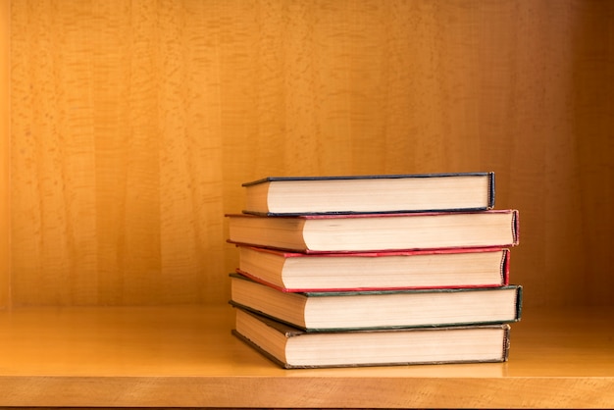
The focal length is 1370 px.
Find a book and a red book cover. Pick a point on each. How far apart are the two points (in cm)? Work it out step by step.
Book: pixel (376, 231), depth ≈ 82.8 cm
Red book cover: pixel (376, 269), depth ≈ 82.7 cm
Gap in the image plane ≈ 2.2 cm
Depth gap = 82.8 - 82.7 = 0.1 cm
Distance = √(gap in the image plane² + depth gap²) = √(2.2² + 0.1²) = 2.2 cm
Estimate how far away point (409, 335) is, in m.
0.824
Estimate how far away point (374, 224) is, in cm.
82.8
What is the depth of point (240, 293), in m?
0.938
